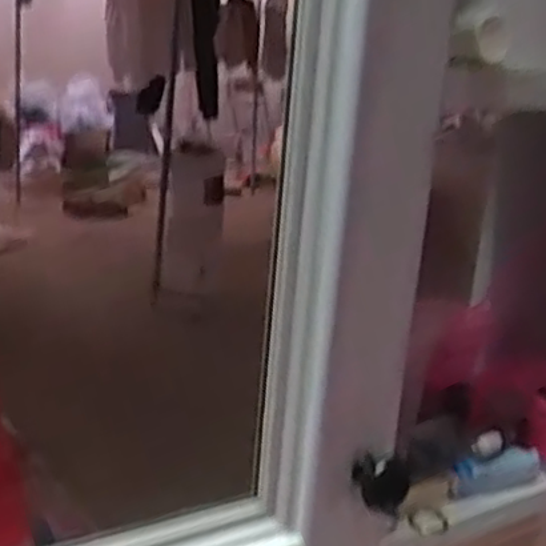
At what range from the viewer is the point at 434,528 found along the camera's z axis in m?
0.502

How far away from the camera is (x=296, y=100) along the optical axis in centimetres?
35.2

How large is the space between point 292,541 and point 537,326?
0.395m

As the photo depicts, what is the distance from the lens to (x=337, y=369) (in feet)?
1.280

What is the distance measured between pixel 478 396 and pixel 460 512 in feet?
0.478

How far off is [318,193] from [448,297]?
17.74 inches

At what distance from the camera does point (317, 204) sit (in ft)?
1.196

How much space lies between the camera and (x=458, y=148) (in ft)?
2.502

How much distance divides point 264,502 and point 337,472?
39 millimetres

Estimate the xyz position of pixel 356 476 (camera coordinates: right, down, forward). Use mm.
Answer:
(41, 99, 419)

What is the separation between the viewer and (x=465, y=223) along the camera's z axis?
0.777 meters

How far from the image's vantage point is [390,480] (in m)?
0.409

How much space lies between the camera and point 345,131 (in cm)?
35.7

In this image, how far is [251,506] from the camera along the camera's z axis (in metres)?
0.395

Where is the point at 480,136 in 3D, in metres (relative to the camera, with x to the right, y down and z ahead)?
(0.174, -0.113, 0.744)

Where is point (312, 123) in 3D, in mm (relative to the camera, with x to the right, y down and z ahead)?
(16, -59, 356)

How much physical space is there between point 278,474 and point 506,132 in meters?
0.433
